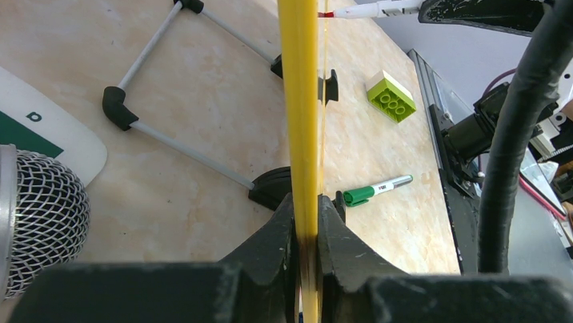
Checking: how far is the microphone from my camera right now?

I'd estimate 10 centimetres.

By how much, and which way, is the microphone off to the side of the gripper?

I'd say 8 centimetres left.

